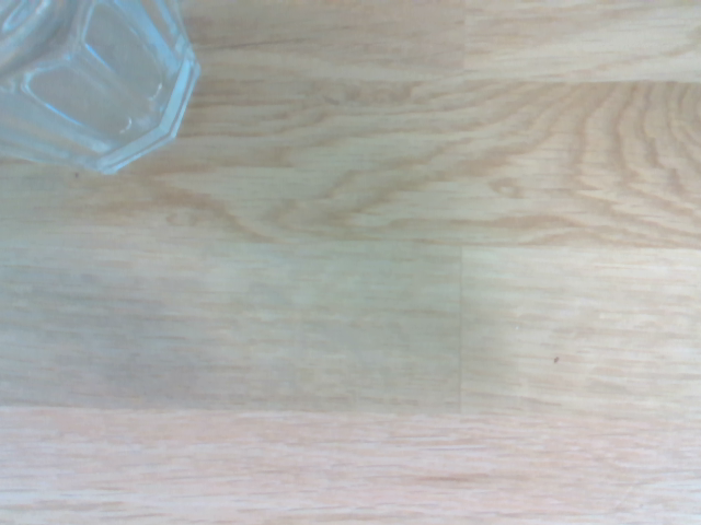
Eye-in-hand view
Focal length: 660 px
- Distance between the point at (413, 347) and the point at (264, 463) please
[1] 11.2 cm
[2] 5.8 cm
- 2
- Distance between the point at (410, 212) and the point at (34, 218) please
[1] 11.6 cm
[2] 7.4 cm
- 1
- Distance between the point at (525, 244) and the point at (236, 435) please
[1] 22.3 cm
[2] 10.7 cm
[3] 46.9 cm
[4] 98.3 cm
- 2
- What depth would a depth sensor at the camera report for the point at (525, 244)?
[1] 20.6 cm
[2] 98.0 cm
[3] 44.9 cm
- 1
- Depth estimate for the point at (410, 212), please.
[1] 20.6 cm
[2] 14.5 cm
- 1
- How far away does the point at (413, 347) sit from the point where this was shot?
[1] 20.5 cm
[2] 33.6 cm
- 1
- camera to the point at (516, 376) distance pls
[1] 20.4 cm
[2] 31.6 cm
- 1
